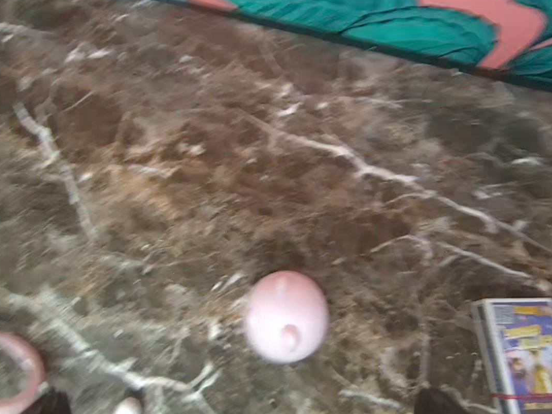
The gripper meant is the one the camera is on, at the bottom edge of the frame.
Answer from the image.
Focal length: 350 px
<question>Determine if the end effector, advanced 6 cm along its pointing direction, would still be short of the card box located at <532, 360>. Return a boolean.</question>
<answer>True</answer>
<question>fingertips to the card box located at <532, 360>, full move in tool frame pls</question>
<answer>23.8 cm right, 13.6 cm down, 13.9 cm forward.</answer>
